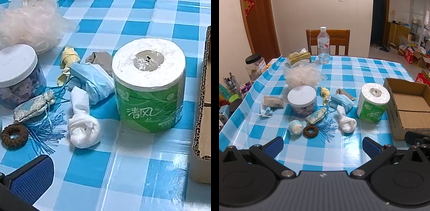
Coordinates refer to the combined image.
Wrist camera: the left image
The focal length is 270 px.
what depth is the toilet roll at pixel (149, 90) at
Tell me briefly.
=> The distance between the lens and the toilet roll at pixel (149, 90) is 32.0 centimetres.
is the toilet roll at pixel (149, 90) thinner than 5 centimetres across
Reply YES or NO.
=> NO
